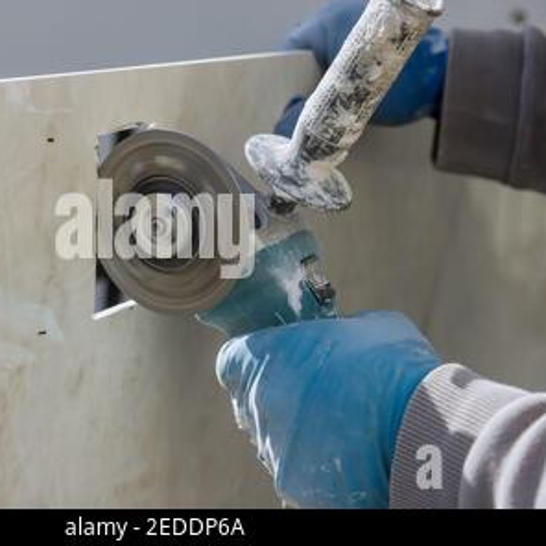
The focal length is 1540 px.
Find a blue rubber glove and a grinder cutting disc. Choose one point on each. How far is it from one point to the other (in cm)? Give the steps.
Blue rubber glove: pixel (327, 403), depth ~ 98.6 cm
Grinder cutting disc: pixel (170, 178), depth ~ 98.8 cm
Gap in the image plane ~ 17.5 cm
Depth gap = 98.8 - 98.6 = 0.2 cm
Total distance = sqrt(gap in the image plane**2 + depth gap**2) = sqrt(17.5**2 + 0.2**2) = 17.5 cm
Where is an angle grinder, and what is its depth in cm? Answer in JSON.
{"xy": [227, 194], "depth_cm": 97.8}
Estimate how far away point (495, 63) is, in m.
1.276
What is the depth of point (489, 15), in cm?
155.4
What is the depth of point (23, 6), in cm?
168.3
